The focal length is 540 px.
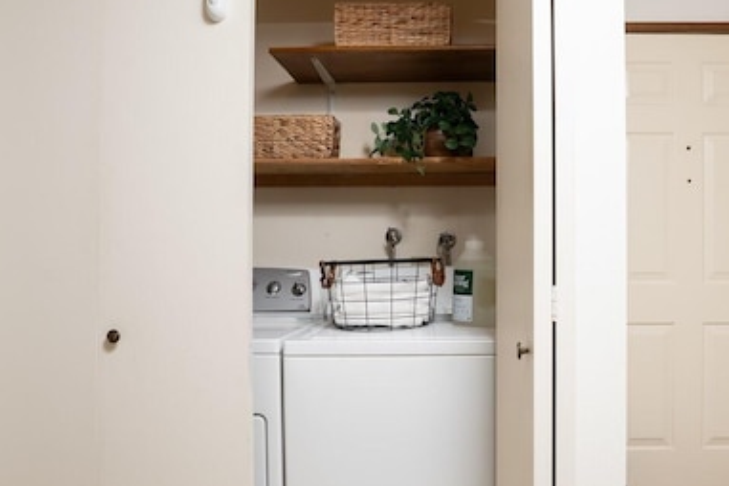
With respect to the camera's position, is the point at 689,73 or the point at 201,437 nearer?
the point at 201,437

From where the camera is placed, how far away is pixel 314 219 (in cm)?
209

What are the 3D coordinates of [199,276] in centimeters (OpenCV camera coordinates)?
(-37, 8, 135)

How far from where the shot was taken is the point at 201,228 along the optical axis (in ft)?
4.44

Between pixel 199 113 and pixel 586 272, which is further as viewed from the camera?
pixel 199 113

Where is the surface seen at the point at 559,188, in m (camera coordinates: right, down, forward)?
(0.34, -0.10, 0.91)

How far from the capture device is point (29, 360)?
1422 mm

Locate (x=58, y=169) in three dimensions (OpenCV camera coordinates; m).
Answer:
(-0.70, -0.17, 1.42)

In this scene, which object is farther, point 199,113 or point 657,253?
point 657,253

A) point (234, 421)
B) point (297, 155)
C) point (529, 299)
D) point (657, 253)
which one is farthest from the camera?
point (657, 253)

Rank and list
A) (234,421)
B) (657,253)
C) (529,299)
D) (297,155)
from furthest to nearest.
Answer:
1. (657,253)
2. (297,155)
3. (234,421)
4. (529,299)

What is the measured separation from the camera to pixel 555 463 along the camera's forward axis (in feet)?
2.97

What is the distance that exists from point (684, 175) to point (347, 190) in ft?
4.97

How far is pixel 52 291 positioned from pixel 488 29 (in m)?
1.59

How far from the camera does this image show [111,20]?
55.3 inches

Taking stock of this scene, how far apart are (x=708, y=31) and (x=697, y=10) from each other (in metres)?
0.11

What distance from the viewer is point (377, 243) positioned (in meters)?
2.03

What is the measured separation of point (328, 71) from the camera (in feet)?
6.44

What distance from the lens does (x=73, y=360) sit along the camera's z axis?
1398 millimetres

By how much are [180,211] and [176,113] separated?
0.75ft

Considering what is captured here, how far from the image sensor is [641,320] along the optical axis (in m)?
2.28

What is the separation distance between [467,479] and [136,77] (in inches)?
49.6

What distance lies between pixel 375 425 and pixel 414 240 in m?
0.79
